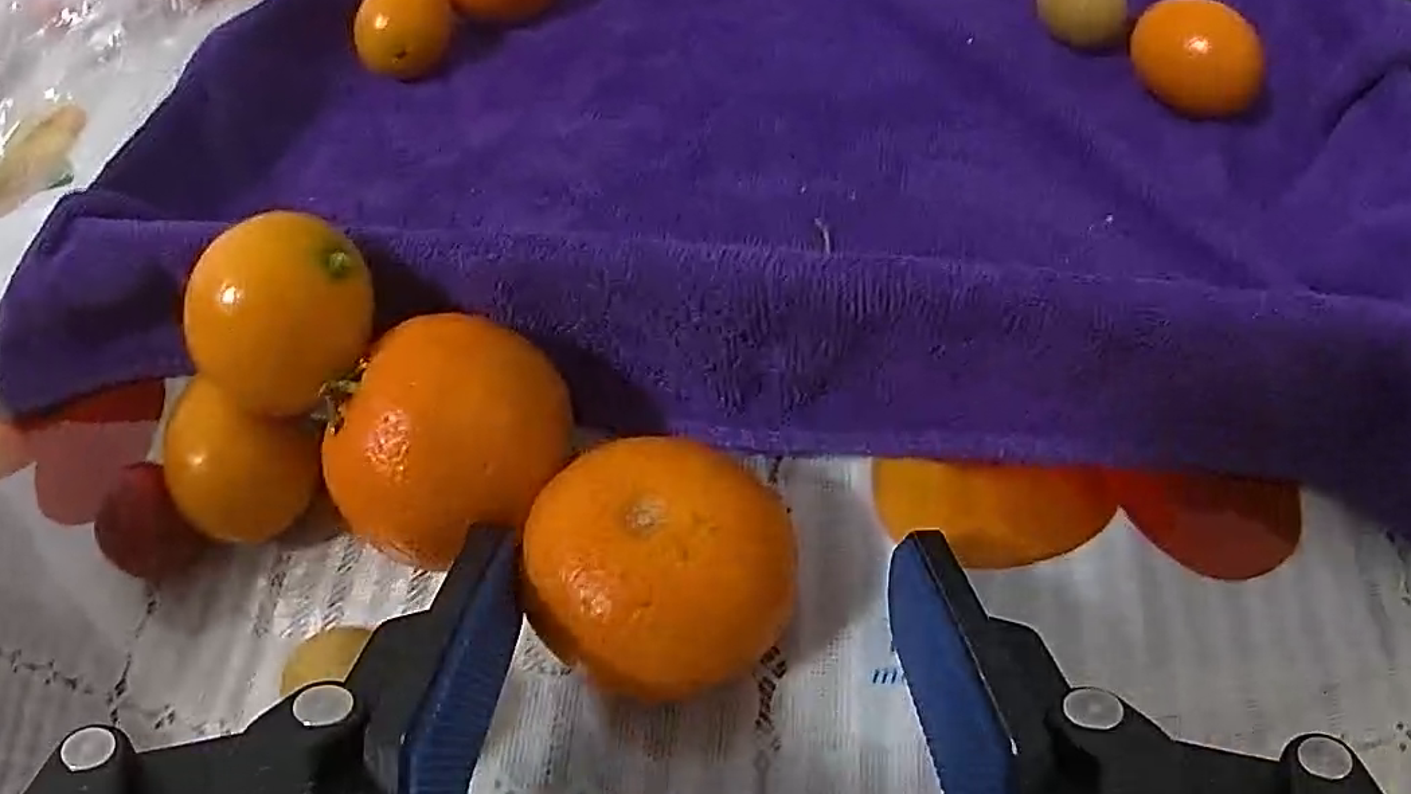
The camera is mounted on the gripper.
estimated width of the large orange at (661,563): 3.7 centimeters
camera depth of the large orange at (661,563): 10.4 centimeters
